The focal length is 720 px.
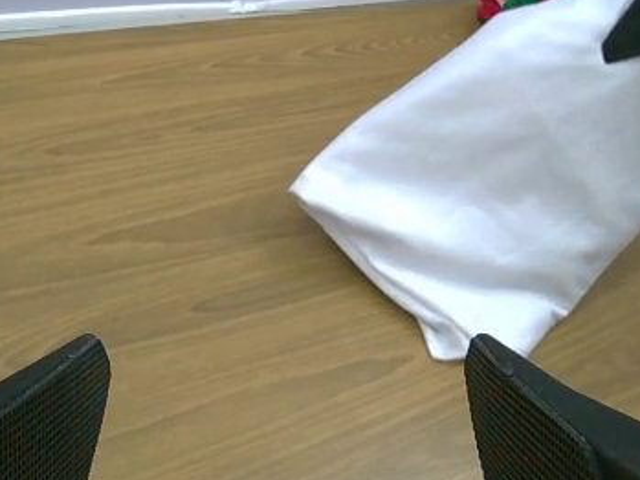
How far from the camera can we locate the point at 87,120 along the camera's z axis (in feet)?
1.869

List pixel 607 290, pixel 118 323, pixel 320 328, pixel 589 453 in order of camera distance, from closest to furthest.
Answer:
pixel 589 453
pixel 118 323
pixel 320 328
pixel 607 290

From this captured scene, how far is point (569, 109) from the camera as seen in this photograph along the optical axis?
46.2 centimetres

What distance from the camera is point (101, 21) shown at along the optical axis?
654 mm

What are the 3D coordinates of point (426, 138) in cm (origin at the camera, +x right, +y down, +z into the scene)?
(7.0, -6.6, 47.5)

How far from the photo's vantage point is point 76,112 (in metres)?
0.571

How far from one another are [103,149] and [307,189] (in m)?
0.177

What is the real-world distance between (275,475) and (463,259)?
0.626ft

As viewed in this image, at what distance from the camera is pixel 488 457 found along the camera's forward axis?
13.4 cm

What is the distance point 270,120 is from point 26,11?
24.1cm

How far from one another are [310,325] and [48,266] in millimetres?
180

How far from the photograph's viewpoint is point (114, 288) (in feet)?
1.562

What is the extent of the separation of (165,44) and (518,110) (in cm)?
33.8

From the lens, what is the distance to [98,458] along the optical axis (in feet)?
1.320

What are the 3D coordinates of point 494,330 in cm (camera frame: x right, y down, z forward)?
(12.2, 6.4, 50.3)

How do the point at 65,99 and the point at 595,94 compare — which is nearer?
the point at 595,94

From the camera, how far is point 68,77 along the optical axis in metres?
0.596

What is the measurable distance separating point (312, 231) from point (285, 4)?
304mm

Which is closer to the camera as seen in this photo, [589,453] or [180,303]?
[589,453]

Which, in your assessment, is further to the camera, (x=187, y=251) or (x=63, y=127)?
(x=63, y=127)

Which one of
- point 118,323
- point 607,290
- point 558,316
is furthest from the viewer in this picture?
point 607,290

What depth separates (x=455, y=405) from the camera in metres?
0.475

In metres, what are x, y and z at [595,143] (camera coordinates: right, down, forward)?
(0.180, -0.063, 0.472)
